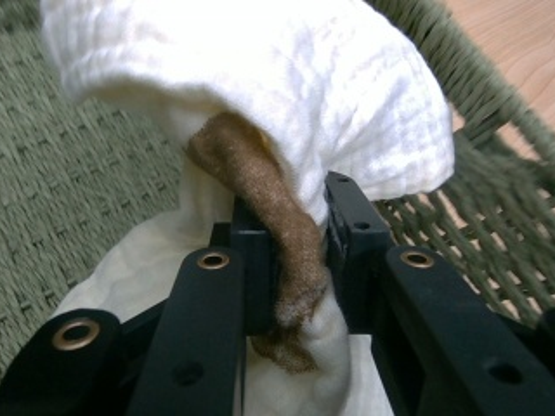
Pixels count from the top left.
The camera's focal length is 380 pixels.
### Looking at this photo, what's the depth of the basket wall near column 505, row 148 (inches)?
4.7 inches, roughly.

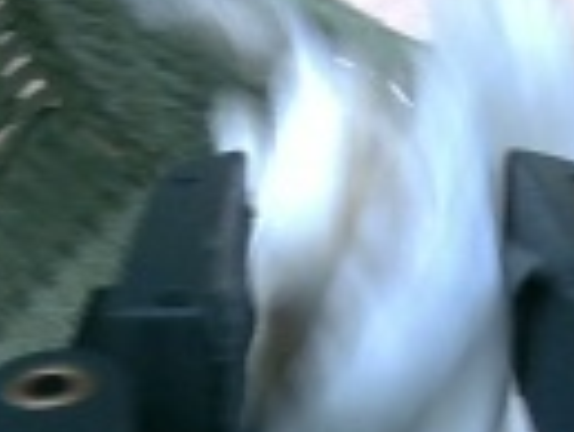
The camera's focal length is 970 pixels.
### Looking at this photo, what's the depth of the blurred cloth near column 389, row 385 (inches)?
3.8 inches, roughly.

